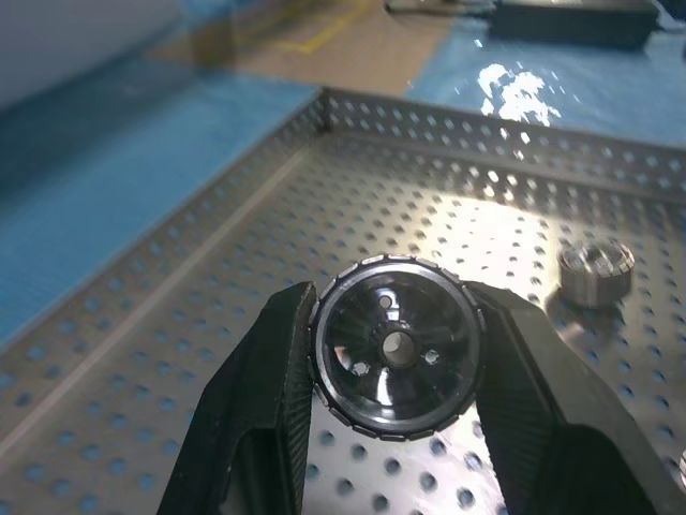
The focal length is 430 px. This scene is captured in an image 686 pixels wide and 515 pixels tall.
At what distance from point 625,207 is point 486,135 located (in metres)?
0.11

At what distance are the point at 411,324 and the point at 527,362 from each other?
0.090ft

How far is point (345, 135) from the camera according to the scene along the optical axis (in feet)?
1.23

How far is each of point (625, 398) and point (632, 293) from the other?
0.07 m

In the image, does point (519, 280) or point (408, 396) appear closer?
point (408, 396)

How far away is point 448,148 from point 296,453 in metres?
0.32

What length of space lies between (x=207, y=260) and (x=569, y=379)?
0.22 metres

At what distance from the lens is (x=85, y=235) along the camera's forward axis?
0.894 feet

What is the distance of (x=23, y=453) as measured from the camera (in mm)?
170

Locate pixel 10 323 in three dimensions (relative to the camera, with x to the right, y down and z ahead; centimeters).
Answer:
(-17.6, 3.5, 21.8)

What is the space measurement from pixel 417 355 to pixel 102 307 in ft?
0.58

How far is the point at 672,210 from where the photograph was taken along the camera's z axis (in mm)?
290

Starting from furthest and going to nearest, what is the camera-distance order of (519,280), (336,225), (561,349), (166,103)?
(166,103) → (336,225) → (519,280) → (561,349)

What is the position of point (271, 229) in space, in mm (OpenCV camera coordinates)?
(-47, -19, 280)

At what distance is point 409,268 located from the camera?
0.303 feet

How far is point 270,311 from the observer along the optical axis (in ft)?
0.28

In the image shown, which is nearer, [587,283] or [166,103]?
[587,283]

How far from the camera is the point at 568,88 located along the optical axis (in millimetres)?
462

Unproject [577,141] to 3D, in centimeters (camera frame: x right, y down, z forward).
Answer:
(17.3, -8.6, 30.8)

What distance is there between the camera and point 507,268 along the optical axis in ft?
0.83

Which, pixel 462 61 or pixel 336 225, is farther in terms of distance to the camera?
pixel 462 61

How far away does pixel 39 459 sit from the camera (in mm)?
168

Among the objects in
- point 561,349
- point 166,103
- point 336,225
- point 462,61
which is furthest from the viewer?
point 462,61
